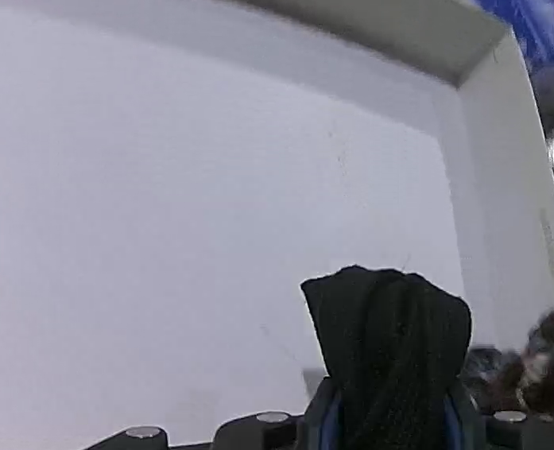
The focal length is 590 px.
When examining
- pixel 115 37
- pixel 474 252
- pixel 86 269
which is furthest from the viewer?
pixel 474 252

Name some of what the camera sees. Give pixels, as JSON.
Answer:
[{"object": "black band", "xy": [389, 389]}]

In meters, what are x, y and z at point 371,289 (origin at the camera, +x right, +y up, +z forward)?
(0.022, -0.015, 0.135)

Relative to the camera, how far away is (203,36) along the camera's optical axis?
0.900ft

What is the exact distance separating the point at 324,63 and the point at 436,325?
0.204 meters

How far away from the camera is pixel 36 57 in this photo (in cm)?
23.2

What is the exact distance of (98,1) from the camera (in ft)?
0.842

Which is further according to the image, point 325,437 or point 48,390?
point 48,390

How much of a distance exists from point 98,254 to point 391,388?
12.9cm

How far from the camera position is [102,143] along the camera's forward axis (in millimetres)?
230

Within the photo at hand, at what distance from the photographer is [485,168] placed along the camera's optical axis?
307 mm

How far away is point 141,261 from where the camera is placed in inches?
8.53

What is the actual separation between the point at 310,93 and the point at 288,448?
0.215m

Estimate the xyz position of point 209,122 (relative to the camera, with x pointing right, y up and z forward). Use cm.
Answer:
(-3.0, 4.4, 25.6)

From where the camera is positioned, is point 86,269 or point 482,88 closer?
point 86,269

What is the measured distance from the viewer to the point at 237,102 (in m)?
0.267

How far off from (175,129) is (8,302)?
100mm

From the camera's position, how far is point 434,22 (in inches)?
12.33
